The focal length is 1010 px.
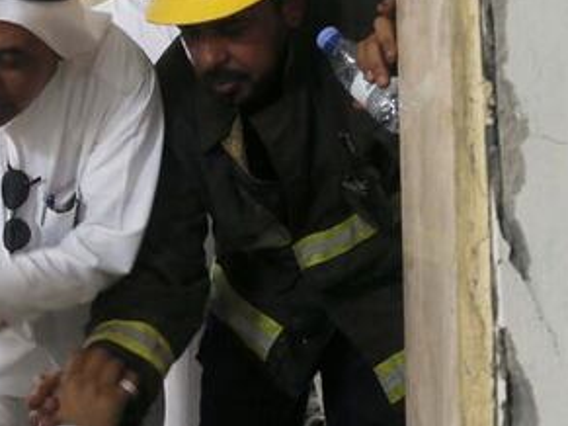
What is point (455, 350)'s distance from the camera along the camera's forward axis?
105cm

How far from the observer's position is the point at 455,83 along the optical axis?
1.03 meters

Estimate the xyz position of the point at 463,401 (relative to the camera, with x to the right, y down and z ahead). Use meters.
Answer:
(0.18, 0.19, 1.03)

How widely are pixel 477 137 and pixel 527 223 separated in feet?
0.32

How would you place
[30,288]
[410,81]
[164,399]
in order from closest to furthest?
[410,81]
[30,288]
[164,399]

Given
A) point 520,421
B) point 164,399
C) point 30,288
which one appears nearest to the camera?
point 520,421

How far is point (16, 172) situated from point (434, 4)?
1149mm

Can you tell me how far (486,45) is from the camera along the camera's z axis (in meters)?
1.01

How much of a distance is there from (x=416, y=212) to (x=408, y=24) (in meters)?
0.23

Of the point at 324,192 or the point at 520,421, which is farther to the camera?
the point at 324,192

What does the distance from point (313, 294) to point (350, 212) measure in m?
0.17

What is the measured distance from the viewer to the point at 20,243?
2018 millimetres

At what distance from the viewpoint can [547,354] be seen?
0.99 metres

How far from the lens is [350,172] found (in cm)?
188

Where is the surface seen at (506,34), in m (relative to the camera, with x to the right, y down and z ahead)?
(0.21, -0.17, 1.01)

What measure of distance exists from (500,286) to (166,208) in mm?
1101

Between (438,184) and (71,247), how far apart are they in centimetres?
100

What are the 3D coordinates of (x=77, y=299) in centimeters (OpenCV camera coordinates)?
(-41, 17, 195)

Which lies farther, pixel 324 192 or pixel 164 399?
pixel 164 399

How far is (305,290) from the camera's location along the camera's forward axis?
1920mm

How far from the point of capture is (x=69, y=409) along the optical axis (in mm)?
1545

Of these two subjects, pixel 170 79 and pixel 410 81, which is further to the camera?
pixel 170 79

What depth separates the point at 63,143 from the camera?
2057 mm
